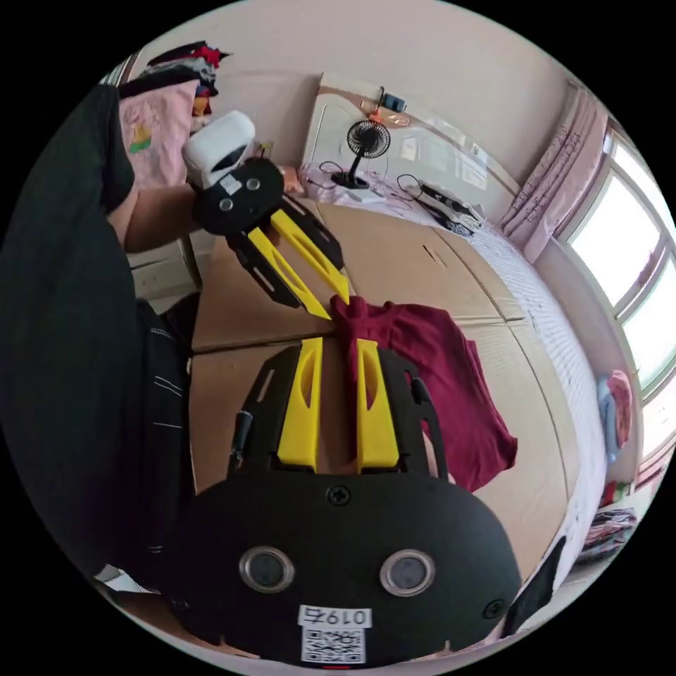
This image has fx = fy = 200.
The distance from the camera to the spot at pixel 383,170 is 42.1 inches.
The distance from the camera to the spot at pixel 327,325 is 12.9 inches.
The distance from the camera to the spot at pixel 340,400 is 10.6 inches.
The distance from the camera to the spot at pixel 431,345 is 12.4 inches.
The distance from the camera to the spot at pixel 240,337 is 11.0 inches.
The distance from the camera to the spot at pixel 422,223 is 33.4 inches.
